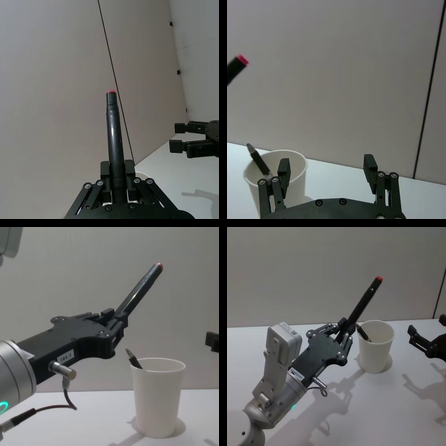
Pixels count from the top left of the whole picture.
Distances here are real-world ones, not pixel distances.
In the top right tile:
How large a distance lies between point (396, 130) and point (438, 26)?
0.632 feet

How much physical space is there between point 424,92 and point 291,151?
0.828 ft

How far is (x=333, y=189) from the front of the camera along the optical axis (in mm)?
368

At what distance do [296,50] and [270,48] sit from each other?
66mm

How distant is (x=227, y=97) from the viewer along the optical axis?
0.483 meters

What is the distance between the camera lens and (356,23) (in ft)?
1.050

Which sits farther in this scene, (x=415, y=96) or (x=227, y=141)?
(x=227, y=141)

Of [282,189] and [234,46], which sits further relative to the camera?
[234,46]

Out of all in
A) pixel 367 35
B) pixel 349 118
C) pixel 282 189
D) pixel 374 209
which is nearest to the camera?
pixel 374 209

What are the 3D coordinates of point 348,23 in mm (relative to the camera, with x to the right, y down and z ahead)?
(21, -155, 324)

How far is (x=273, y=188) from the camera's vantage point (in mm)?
135

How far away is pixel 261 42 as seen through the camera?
390mm

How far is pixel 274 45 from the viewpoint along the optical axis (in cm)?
38.2

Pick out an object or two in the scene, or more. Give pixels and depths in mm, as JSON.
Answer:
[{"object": "cup", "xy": [298, 180], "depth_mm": 230}]

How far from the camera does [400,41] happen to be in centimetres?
31.1

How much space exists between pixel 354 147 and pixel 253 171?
22.6 centimetres

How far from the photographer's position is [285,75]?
1.320 feet

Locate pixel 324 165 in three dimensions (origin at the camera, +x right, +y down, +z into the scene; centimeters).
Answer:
(-3.0, 13.6, 43.6)
